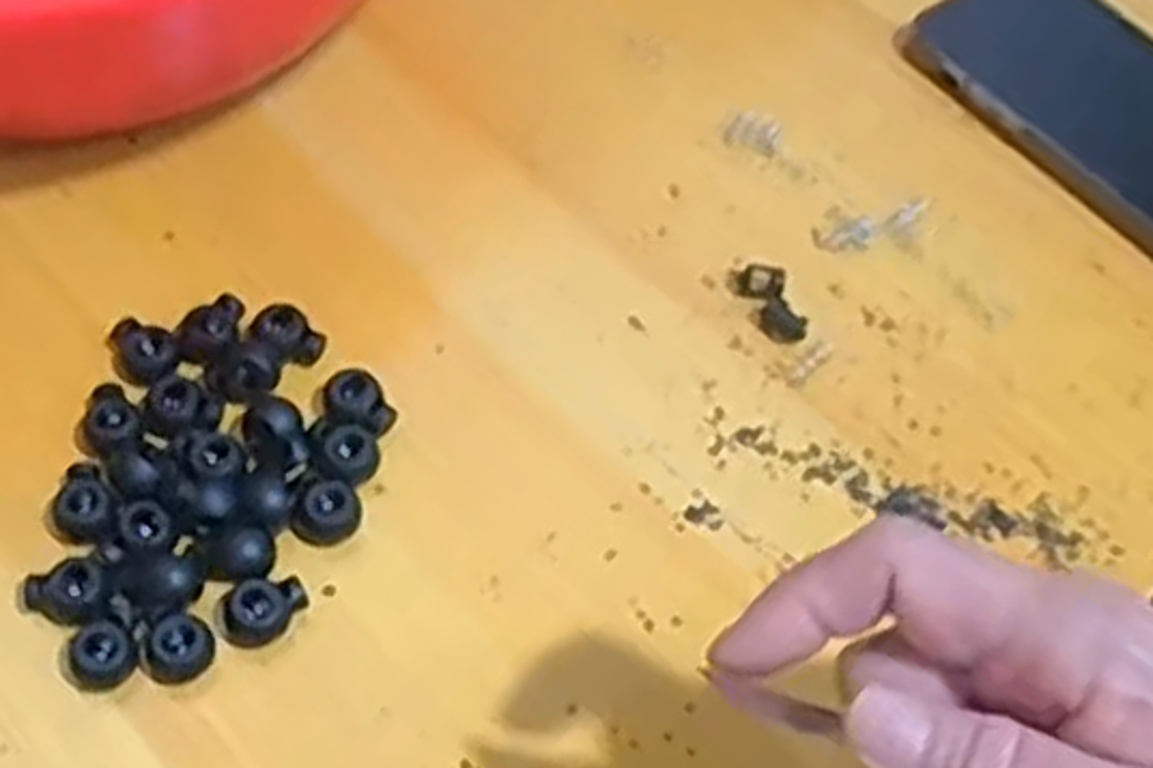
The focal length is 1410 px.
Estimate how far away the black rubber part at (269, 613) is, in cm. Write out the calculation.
Edges: (219, 601), (308, 601)
Actual size ≈ 2.4 cm
Size in the image = 308 − 219 = 89 px
Distance from the camera = focal length × actual size ÷ size in the image = 1410 × 2.4 ÷ 89 = 38.0 cm
